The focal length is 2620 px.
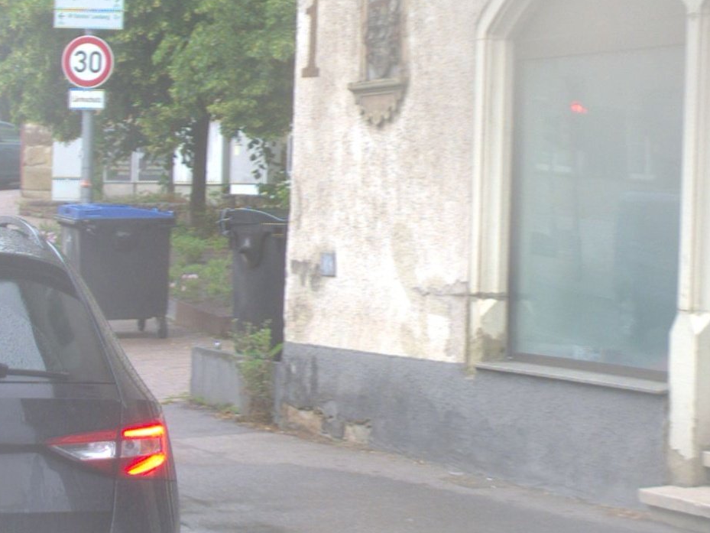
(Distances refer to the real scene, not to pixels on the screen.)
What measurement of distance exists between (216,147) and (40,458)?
3018cm

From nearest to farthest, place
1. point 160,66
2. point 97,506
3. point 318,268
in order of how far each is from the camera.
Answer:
point 97,506 → point 318,268 → point 160,66

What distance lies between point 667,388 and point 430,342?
2.71 metres

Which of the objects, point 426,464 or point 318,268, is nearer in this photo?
point 426,464

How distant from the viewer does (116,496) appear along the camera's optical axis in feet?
22.0

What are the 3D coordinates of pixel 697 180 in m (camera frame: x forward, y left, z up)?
(12.24, -1.60, 0.40)

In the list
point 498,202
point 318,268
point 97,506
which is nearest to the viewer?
point 97,506

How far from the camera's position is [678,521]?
12066 millimetres

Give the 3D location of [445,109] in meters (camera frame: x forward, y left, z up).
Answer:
(15.04, -0.52, 0.90)

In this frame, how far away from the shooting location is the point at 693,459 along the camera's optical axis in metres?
12.3

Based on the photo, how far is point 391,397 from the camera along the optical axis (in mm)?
15630

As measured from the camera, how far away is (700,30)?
504 inches

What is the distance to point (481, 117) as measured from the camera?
14620mm

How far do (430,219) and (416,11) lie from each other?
4.20ft

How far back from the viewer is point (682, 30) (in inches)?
505

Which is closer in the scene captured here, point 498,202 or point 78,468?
point 78,468

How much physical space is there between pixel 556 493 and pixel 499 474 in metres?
0.72

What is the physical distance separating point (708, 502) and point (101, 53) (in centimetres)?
1893

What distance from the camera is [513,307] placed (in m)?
14.4

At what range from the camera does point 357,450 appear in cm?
1562

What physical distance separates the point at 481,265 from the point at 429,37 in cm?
149

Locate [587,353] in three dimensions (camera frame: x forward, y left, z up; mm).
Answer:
(14421, -1278, -477)

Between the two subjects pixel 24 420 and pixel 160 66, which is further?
pixel 160 66
